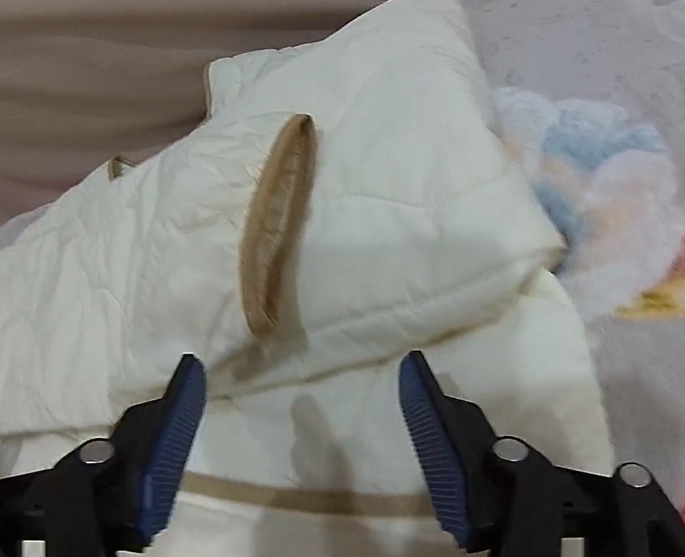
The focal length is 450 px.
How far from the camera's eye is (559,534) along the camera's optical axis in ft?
0.190

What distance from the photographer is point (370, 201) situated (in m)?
0.184

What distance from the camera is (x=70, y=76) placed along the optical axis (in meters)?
0.325

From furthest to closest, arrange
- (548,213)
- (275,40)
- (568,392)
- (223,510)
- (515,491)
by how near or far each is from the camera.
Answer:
(275,40)
(548,213)
(223,510)
(568,392)
(515,491)

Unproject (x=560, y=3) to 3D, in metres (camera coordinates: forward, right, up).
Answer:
(0.245, 0.160, 0.190)

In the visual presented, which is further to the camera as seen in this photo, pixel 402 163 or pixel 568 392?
pixel 402 163

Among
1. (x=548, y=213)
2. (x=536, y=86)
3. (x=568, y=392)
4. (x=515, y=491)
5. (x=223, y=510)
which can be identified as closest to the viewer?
(x=515, y=491)

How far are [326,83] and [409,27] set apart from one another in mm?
56

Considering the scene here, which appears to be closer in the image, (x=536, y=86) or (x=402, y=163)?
(x=402, y=163)

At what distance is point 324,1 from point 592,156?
24.9cm

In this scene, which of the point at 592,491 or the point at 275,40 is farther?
the point at 275,40

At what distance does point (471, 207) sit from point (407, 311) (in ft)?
0.157

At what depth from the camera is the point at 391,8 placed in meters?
0.224

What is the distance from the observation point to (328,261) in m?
0.183

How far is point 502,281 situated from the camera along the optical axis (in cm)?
15.1

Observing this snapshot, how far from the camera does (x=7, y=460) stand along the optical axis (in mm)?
272

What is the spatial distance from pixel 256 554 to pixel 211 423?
0.237ft

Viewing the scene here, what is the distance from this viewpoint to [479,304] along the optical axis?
0.500 ft

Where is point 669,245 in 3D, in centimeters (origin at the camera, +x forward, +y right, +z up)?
(14.9, 13.7, 1.1)

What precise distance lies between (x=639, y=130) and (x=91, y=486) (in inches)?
9.78

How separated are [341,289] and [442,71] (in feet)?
0.368

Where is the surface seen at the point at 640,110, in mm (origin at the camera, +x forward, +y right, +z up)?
(182, 157, 83)

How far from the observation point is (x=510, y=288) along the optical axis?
149mm
